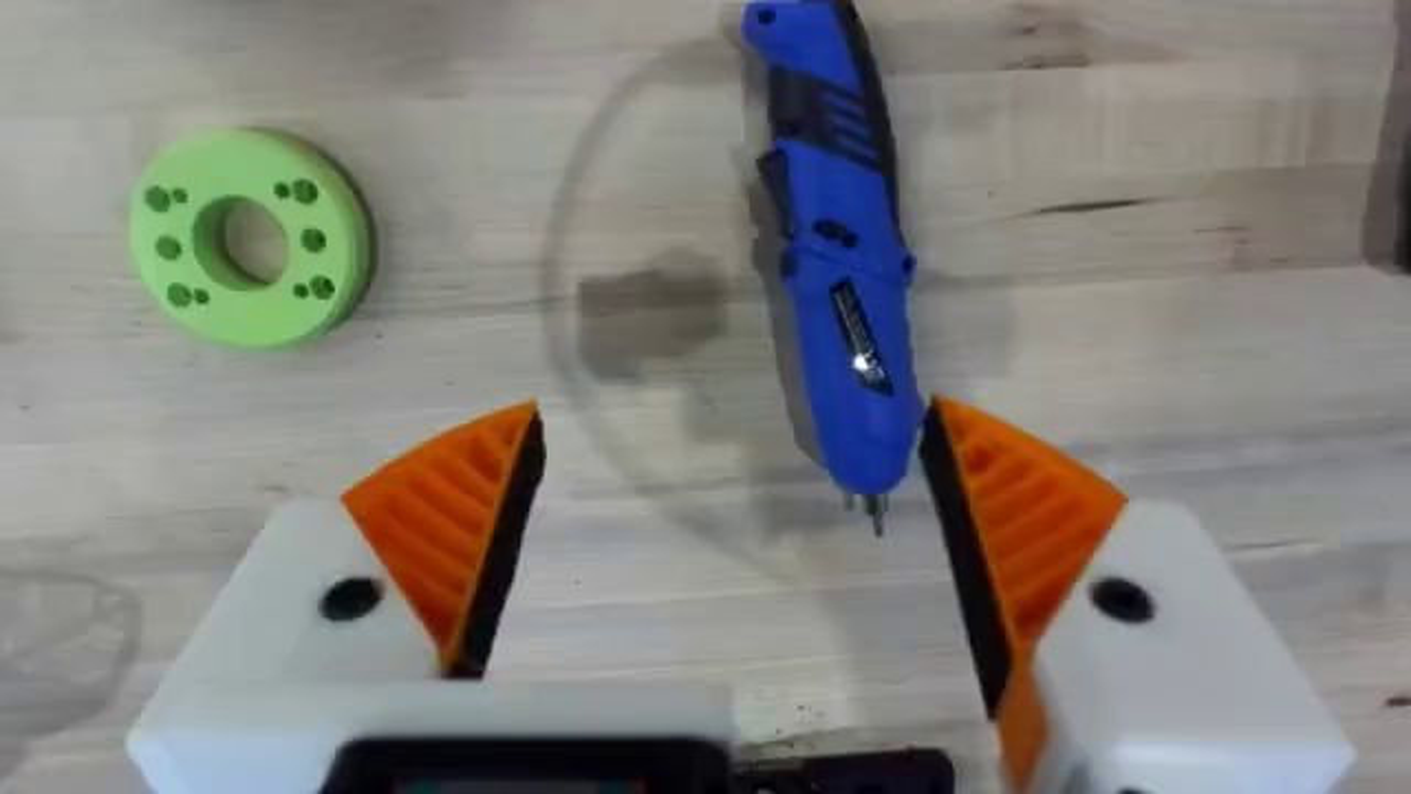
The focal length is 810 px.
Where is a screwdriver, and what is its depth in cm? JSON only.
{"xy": [834, 331], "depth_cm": 32.3}
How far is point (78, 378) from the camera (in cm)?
35.6
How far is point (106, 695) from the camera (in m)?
0.399
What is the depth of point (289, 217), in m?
0.322
